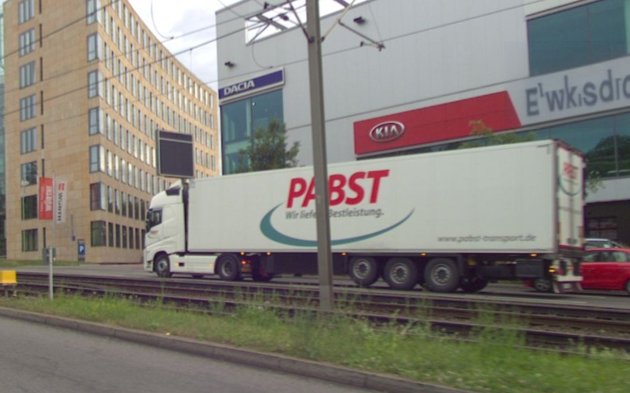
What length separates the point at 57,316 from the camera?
9.46 m

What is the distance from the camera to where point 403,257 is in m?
19.7

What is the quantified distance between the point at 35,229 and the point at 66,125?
11.2m

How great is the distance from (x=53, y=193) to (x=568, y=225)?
156ft

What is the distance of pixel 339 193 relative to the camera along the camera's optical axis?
2101 cm

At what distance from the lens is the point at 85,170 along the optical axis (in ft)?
185

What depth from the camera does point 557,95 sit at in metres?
34.2

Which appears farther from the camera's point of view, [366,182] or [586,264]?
[366,182]

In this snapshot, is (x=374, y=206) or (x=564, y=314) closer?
(x=564, y=314)

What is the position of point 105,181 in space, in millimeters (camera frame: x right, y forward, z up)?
(-19672, 57188, 1423)

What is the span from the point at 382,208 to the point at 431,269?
2.35 meters

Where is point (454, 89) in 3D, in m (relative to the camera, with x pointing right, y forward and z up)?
(7.57, 37.49, 5.77)

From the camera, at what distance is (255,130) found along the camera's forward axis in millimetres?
32496

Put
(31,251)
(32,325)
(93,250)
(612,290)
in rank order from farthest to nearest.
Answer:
(31,251)
(93,250)
(612,290)
(32,325)

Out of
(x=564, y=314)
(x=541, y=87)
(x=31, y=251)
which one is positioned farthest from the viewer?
(x=31, y=251)

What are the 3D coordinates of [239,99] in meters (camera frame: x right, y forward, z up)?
(-5.71, 47.03, 7.03)

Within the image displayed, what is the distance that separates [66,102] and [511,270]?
50381mm

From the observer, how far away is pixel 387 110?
39895mm

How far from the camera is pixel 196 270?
24.5 metres

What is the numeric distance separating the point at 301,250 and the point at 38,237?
4163cm

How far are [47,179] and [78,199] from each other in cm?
586

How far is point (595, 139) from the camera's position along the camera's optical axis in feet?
56.0

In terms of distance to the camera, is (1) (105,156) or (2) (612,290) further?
(1) (105,156)
